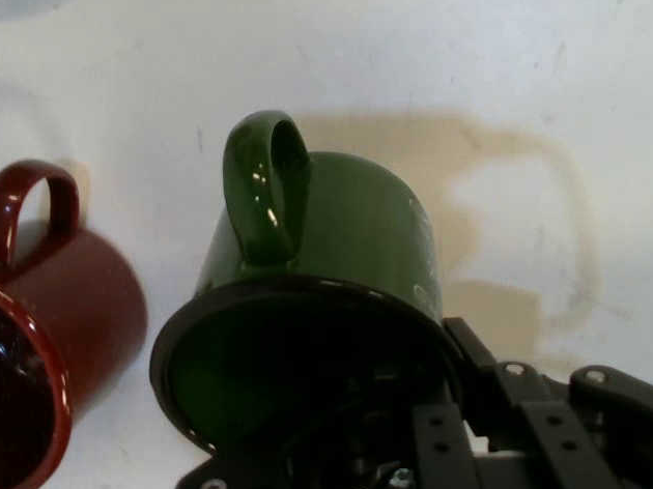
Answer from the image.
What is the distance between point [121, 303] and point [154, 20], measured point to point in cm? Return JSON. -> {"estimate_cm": 12.3}
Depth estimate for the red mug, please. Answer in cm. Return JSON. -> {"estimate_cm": 23.3}
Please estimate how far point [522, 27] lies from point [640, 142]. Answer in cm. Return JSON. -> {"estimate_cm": 6.8}
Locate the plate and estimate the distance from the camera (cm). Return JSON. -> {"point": null, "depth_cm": null}
